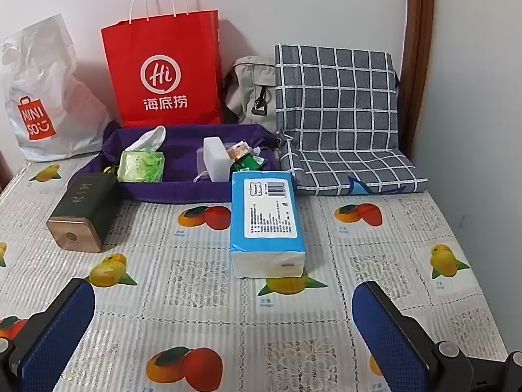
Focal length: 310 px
Straight-line distance, the fruit-print tablecloth seen at 218,303 to the white sponge block seen at 216,157? 0.239 m
Between the fruit-print tablecloth seen at 218,303 and the white crumpled tissue seen at 146,139, which is at greater depth? The white crumpled tissue
How much is the width of the blue-and-white tissue pack seen at 266,227? 0.088 m
For the green tissue packet seen at 142,165 and the blue-and-white tissue pack seen at 266,227, which is farther from the camera? The green tissue packet
How far off is the dark tin box seen at 82,214 from the blue-and-white tissue pack seen at 266,227? 0.255 m
